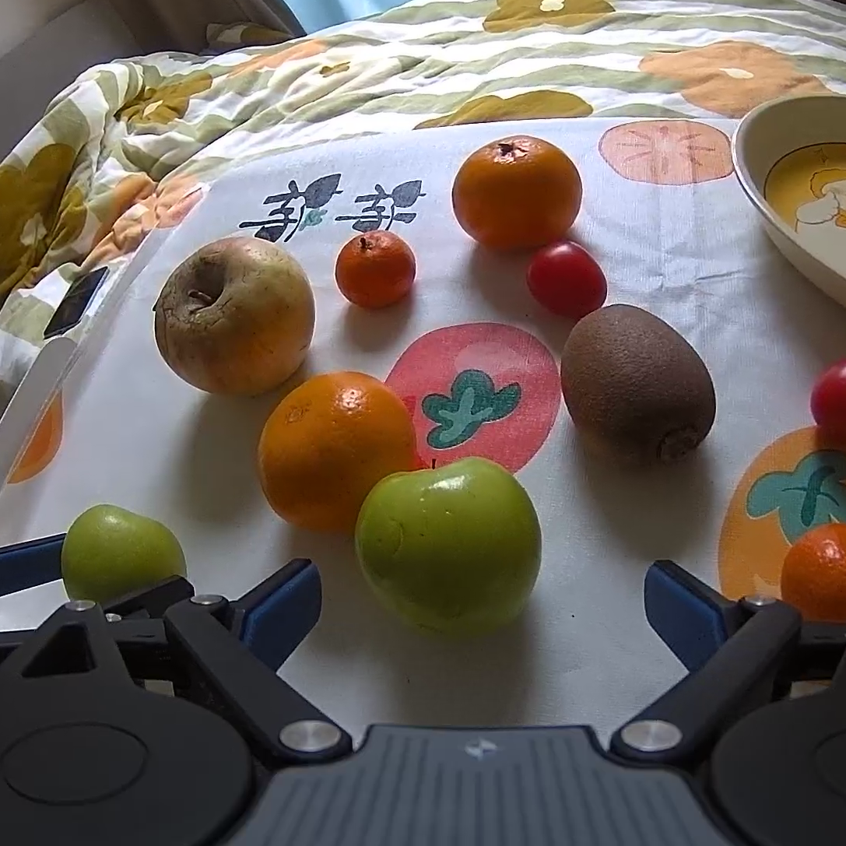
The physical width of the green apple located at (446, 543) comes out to 5.1 cm.
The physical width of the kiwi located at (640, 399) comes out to 4.8 cm.
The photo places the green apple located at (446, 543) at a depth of 14.9 cm.
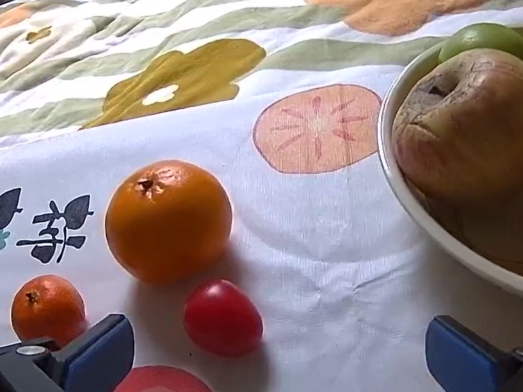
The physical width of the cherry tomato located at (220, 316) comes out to 3.5 cm.
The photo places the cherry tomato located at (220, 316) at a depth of 20.7 cm.
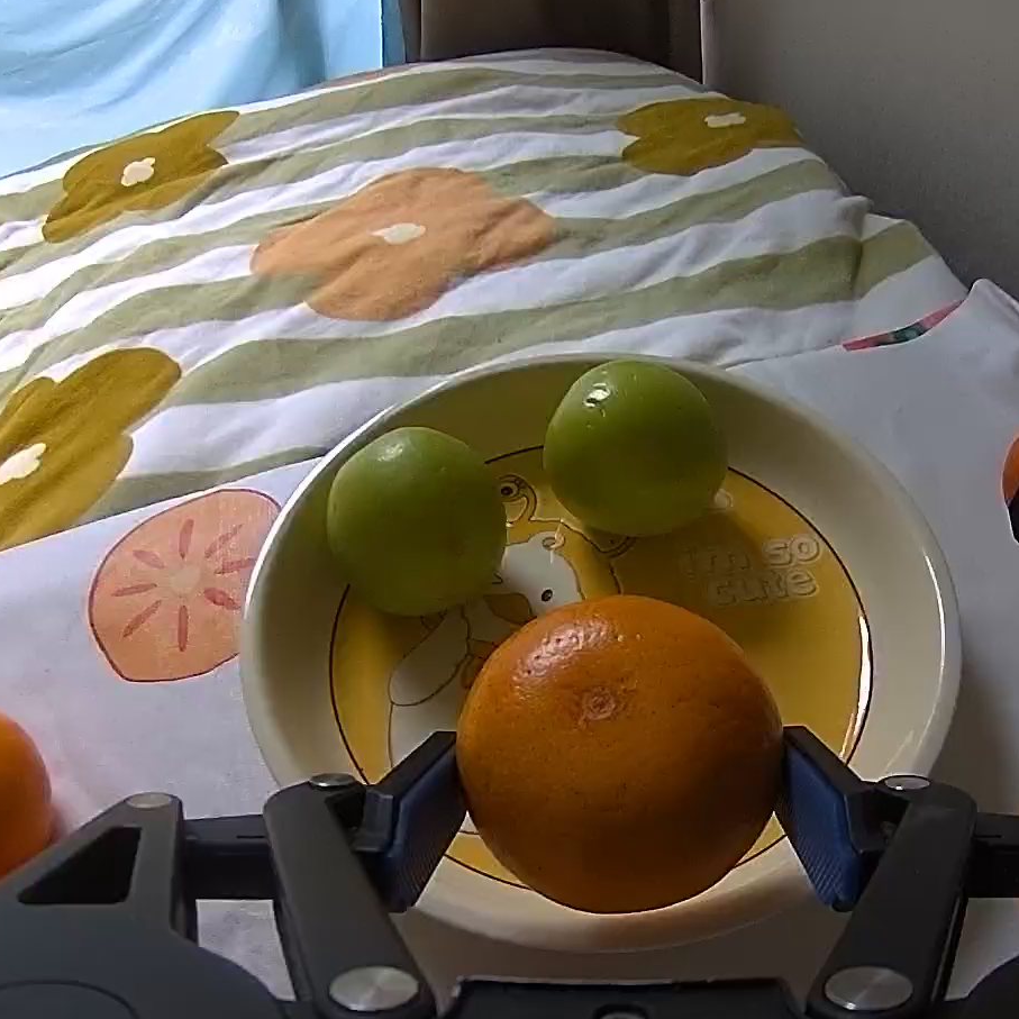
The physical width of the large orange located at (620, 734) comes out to 5.2 cm.
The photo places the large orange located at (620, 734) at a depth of 12.3 cm.
